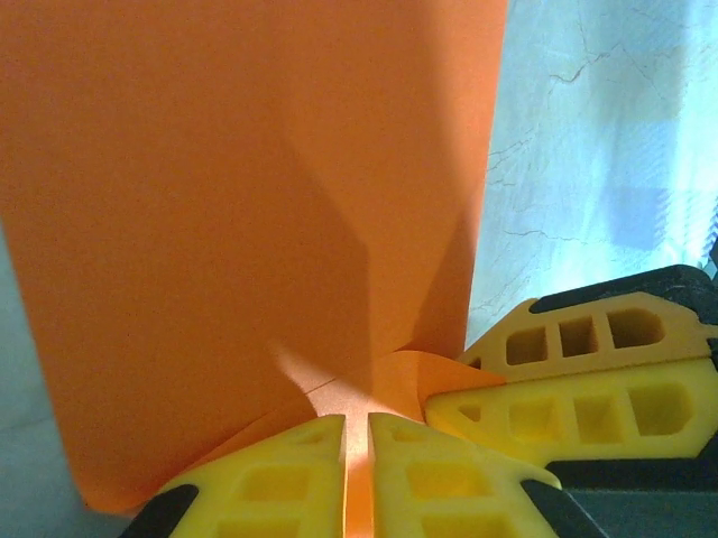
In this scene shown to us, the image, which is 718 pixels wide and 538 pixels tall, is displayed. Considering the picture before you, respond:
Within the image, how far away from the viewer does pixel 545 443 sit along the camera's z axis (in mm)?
90

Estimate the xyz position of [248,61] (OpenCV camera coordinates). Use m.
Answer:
(-0.015, -0.031, 0.064)

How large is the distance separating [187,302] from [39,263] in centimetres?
1.9

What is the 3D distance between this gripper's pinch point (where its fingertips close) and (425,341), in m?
0.030

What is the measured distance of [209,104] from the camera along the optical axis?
0.202 feet

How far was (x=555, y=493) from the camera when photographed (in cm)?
6.0

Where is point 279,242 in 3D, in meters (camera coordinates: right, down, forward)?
(-0.012, -0.005, 0.074)

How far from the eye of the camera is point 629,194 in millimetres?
226

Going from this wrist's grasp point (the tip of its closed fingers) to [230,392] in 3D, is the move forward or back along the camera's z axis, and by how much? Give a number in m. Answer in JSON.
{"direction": "back", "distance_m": 0.020}

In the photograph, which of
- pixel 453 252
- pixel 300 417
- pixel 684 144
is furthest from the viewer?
pixel 684 144

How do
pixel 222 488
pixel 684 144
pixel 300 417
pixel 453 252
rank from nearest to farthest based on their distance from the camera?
pixel 222 488, pixel 300 417, pixel 453 252, pixel 684 144

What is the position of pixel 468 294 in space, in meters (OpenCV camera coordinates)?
(0.032, 0.007, 0.122)

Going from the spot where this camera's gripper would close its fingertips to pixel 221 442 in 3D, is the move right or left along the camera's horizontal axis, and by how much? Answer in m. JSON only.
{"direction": "left", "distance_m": 0.023}

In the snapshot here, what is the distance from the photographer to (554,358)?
4.00 inches

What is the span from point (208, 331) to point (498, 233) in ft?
0.307

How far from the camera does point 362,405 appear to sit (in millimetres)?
97

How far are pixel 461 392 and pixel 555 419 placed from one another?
2.3 cm

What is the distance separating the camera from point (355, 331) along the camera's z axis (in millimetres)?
91

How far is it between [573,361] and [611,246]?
0.149 meters

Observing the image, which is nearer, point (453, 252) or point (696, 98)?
point (453, 252)

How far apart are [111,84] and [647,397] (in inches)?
4.16

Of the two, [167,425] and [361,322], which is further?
[361,322]

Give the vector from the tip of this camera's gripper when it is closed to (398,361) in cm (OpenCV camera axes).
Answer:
(1.0, -1.4, 1.0)

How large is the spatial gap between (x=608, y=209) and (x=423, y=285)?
0.479ft

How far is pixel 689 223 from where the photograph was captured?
372 mm

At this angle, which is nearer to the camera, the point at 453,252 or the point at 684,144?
the point at 453,252

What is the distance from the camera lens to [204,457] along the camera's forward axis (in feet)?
0.233
